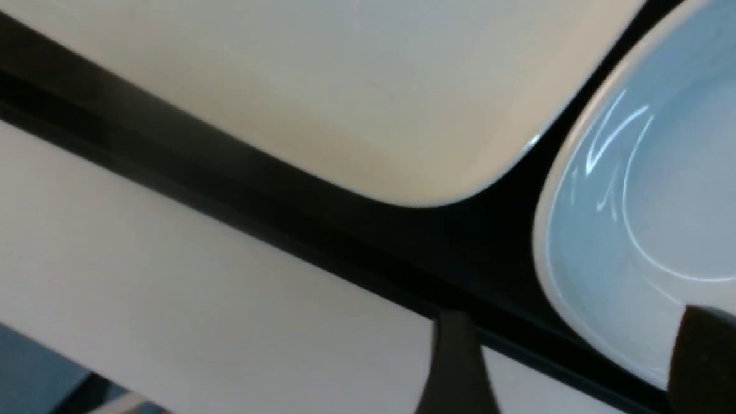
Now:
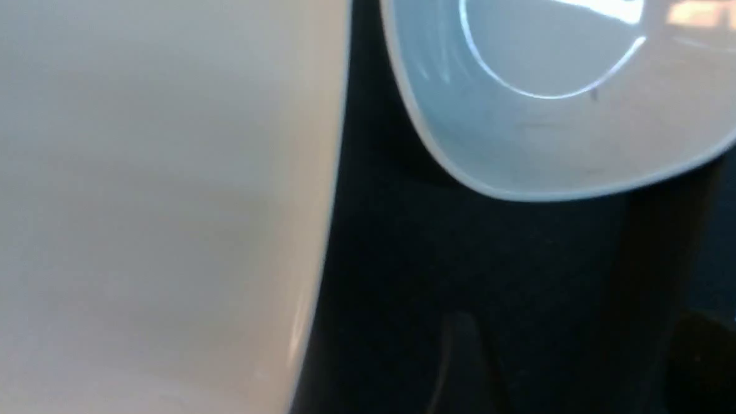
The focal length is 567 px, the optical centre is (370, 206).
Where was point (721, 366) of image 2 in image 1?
on the gripper
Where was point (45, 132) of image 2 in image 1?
out of view
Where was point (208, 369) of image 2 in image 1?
[446, 63]
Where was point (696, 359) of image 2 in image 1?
on the gripper
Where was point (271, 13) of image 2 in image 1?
out of view
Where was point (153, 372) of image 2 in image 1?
[380, 44]
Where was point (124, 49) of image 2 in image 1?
out of view
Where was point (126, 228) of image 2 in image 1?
out of view
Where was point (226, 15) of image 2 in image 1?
out of view
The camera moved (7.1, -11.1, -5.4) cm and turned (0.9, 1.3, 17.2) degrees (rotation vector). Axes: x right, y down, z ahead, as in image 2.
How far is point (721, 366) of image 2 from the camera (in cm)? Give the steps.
Match in image 1: it moves with the camera, so can't triangulate
Estimated depth ≈ 9.2 cm
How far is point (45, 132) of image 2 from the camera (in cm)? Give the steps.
Match in image 1: out of view, so can't triangulate
Estimated depth ≈ 20.0 cm
